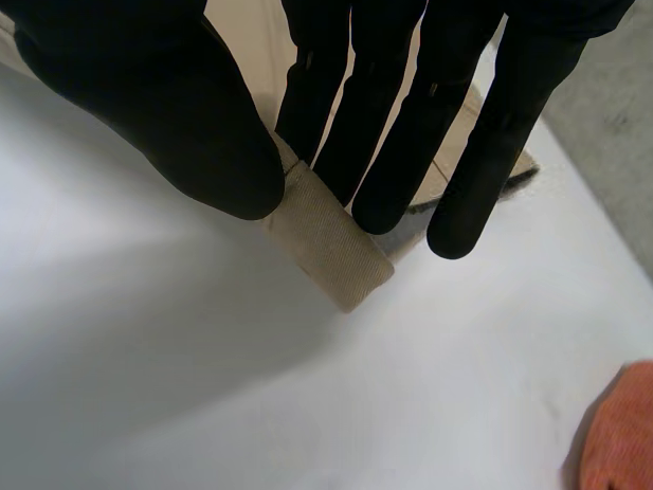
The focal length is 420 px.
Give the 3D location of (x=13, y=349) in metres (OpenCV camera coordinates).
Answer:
(-0.107, 0.036, 0.140)

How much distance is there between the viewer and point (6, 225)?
6.10 inches

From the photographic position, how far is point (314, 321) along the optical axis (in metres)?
0.21

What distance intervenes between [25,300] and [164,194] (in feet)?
0.24

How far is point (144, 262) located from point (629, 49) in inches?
25.22

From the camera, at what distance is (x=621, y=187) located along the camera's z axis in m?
0.57

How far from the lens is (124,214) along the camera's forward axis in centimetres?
18.3

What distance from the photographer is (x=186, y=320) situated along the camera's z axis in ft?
0.58

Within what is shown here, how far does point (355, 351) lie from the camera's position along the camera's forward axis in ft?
0.72

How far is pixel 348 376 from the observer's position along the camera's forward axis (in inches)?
8.28

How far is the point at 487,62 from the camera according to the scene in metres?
0.57

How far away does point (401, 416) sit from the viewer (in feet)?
0.71

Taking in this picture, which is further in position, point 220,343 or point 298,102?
point 220,343

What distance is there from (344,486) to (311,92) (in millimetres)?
164

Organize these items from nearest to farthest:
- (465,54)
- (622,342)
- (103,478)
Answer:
(465,54) < (103,478) < (622,342)

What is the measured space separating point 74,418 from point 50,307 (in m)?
0.04

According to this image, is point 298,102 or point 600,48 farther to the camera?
point 600,48

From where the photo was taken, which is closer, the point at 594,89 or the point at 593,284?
the point at 593,284

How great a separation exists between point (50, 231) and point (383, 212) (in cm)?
13.1

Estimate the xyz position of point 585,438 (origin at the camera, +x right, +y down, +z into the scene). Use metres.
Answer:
(0.188, 0.140, 0.299)

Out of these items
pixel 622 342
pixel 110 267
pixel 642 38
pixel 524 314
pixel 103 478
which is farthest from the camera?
pixel 642 38

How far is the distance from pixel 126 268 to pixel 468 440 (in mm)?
203

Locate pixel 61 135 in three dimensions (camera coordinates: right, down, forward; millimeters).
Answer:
(-117, -48, 182)
